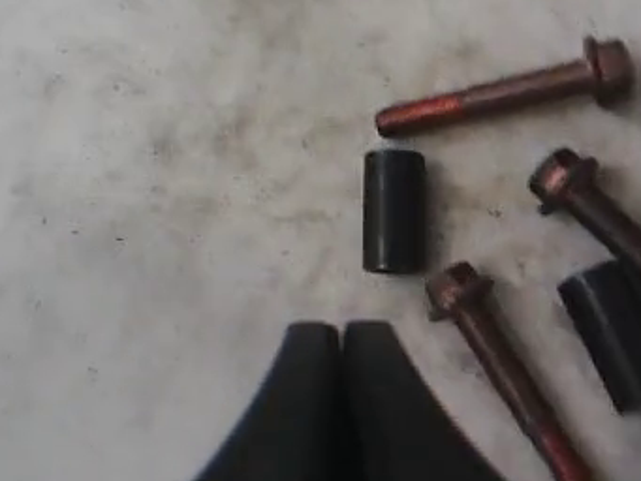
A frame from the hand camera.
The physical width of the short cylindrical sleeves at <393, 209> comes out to 0.7 inches.
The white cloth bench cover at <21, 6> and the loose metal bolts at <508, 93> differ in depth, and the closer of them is the loose metal bolts.
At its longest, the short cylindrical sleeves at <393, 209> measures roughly 1.4 inches.
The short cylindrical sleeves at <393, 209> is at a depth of 10.1 inches.
